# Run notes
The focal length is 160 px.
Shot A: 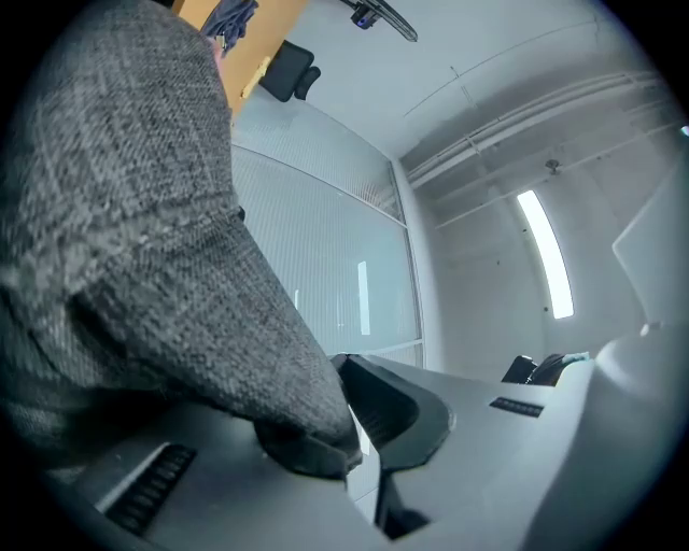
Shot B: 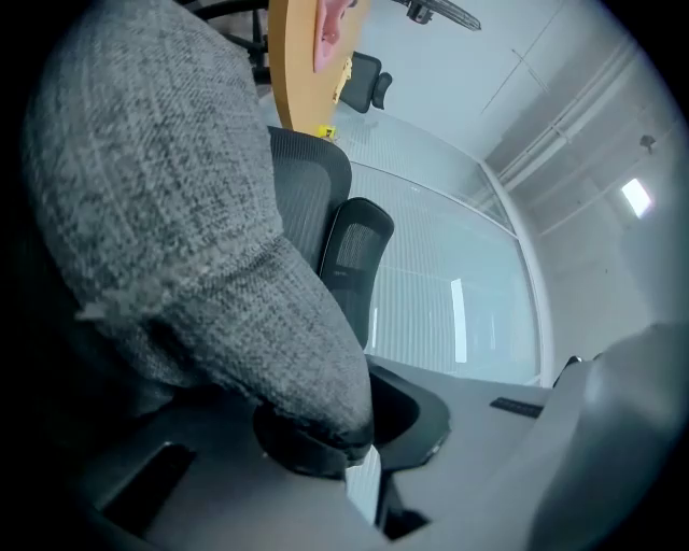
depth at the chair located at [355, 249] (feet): 1
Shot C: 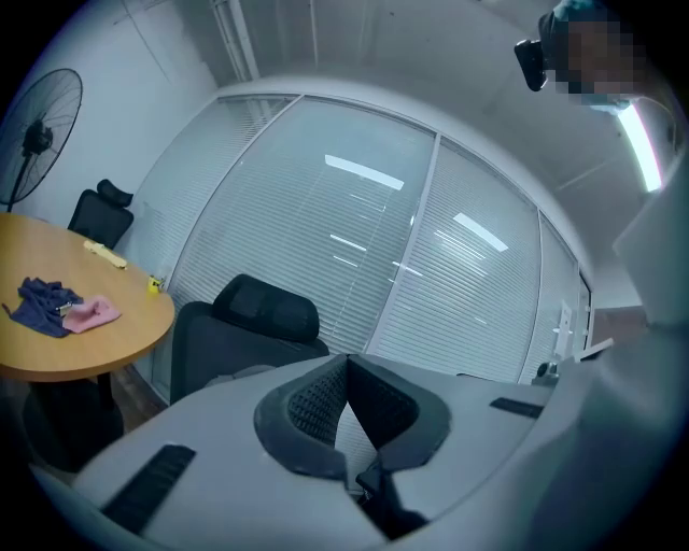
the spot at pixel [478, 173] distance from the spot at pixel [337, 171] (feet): 3
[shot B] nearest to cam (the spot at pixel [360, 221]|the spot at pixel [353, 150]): spot at pixel [360, 221]
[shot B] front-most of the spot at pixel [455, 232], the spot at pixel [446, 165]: spot at pixel [455, 232]
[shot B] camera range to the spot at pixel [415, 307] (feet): 2
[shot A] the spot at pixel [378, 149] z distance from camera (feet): 6
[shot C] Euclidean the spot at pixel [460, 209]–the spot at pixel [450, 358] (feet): 3
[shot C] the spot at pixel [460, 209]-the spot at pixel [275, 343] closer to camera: spot at pixel [275, 343]
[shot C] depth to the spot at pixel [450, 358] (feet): 2
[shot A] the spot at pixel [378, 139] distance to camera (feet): 5
